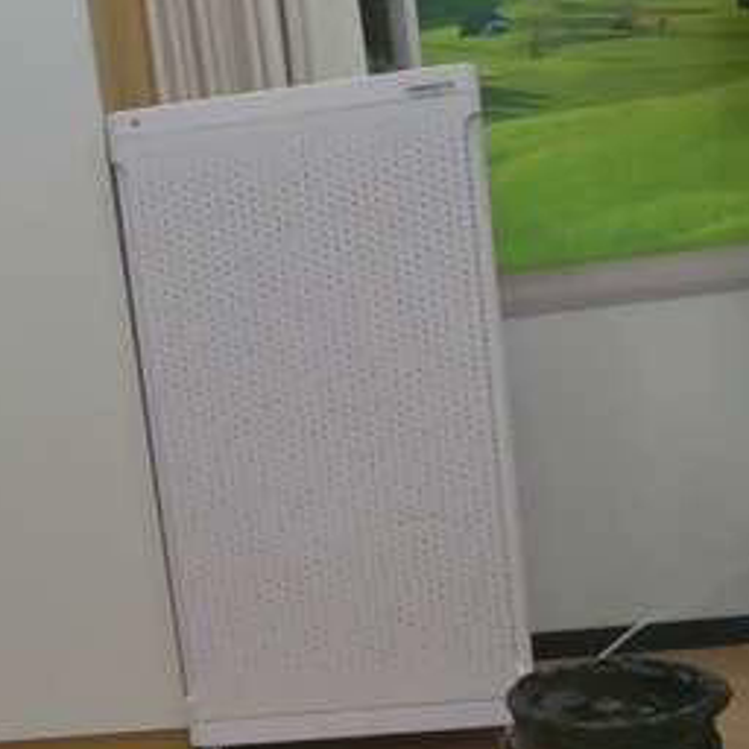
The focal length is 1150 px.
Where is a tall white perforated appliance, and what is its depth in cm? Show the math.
Location: (308, 232)
Edge pixels: (291, 88), (378, 731)
Apparent size = √((378 − 291)² + (731 − 88)²) = 649 px
Real size ≈ 97.1 cm
Depth = focal length × real size / apparent size = 1150 × 97.1 / 649 = 172.1 cm
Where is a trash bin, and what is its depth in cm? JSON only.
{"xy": [607, 729], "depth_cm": 117.3}
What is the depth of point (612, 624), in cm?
227.7
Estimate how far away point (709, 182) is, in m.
2.106
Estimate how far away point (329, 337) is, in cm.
170.8
